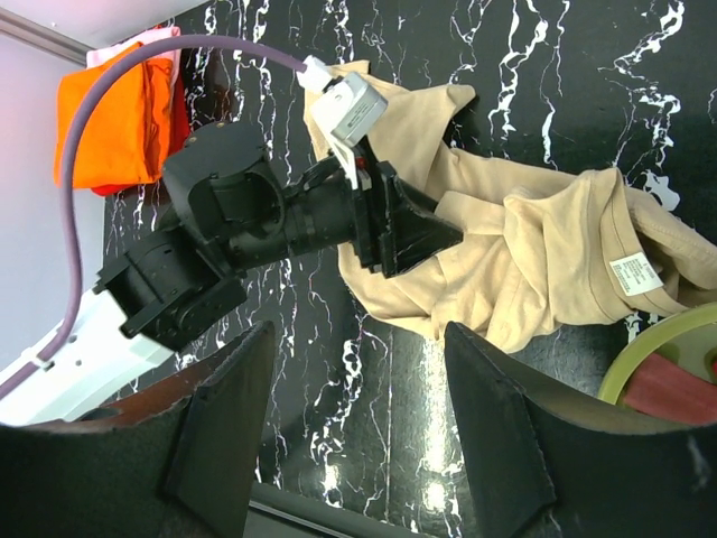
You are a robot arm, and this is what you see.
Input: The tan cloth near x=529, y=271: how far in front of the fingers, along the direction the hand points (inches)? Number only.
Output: 6.3
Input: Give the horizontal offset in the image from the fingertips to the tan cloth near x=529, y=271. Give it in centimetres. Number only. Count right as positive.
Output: 14.5
